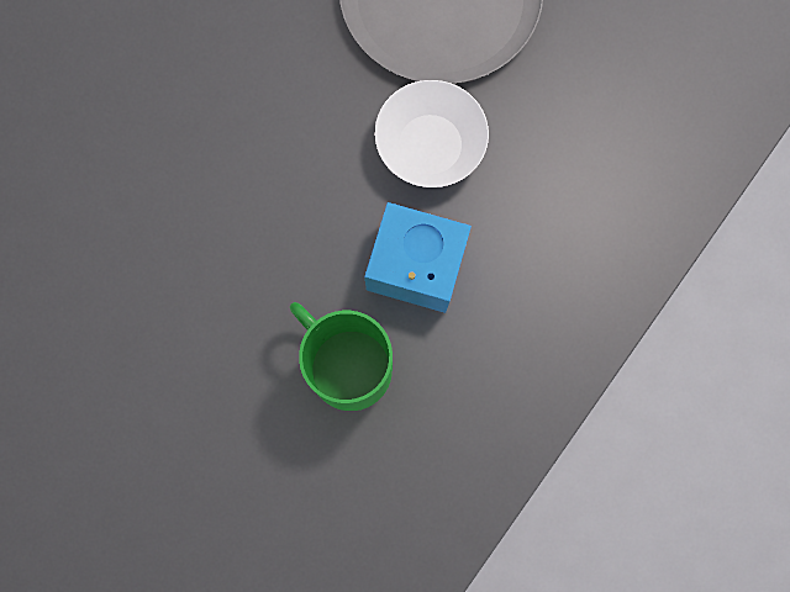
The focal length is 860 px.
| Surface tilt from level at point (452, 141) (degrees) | 0 degrees |
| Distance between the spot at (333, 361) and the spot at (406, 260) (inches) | 5 inches |
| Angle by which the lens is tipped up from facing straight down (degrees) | 11 degrees |
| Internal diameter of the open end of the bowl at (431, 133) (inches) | 5 inches |
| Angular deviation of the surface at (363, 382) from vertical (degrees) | 90 degrees |
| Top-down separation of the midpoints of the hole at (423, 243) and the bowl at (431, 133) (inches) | 5 inches |
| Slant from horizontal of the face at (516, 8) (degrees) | 1 degree |
